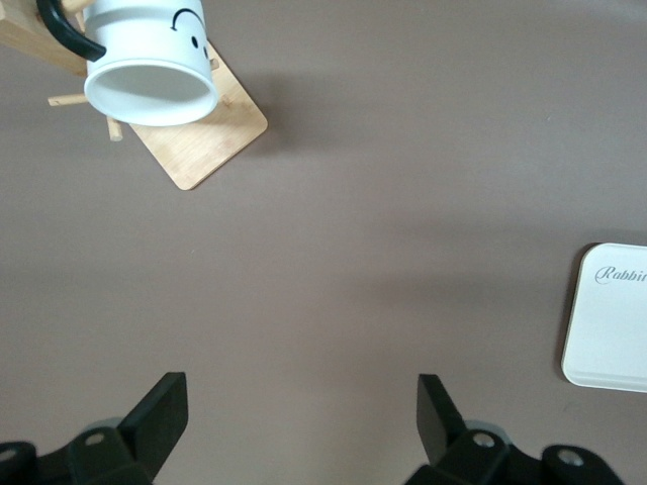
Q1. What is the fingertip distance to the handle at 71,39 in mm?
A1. 256 mm.

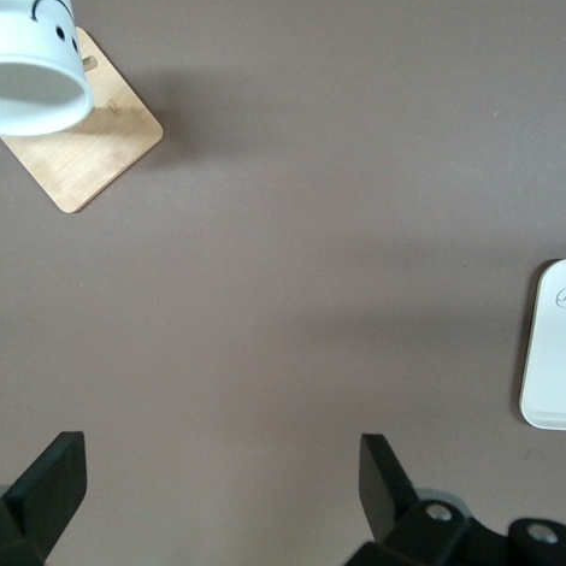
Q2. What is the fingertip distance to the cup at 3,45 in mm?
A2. 257 mm.

